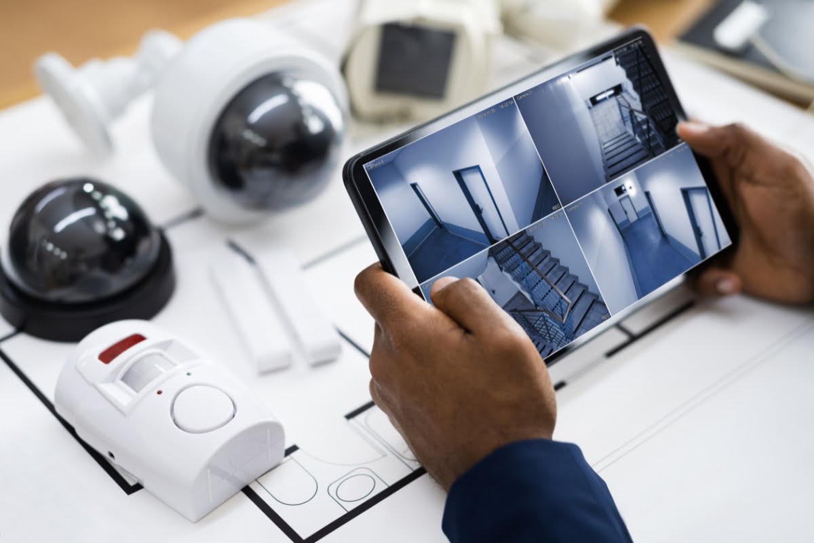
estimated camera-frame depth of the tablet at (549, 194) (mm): 680
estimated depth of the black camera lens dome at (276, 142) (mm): 756
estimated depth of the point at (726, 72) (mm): 954
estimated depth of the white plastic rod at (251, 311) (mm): 740
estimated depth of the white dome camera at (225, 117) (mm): 761
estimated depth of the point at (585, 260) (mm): 681
